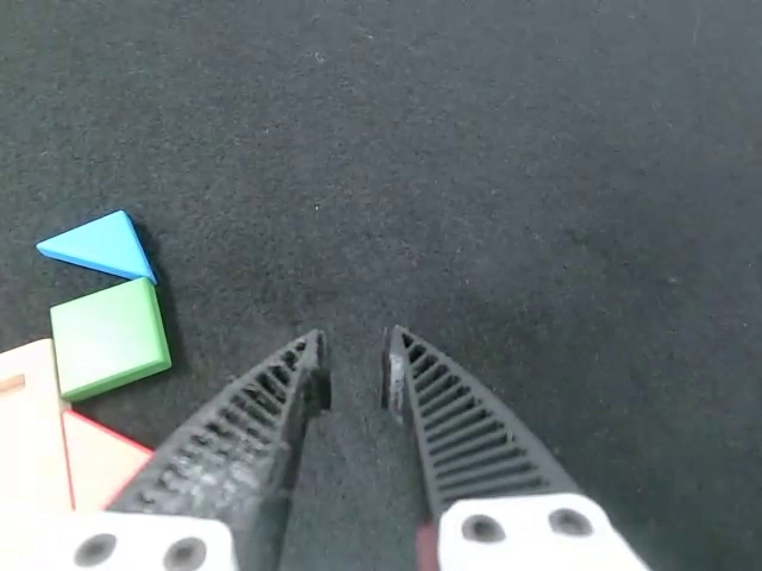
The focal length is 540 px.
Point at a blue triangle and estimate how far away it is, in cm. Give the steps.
Pixel: (98, 248)
Endpoints: (95, 269), (109, 214)
Size in pixels = sqrt((109 - 95)^2 + (269 - 214)^2) = 57 px
Real size: about 2.2 cm
Depth = focal length * real size / size in pixels = 540 * 2.2 / 57 = 20.8 cm
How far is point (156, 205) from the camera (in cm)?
22.1
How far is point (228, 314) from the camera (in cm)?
19.8
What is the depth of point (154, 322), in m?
0.19
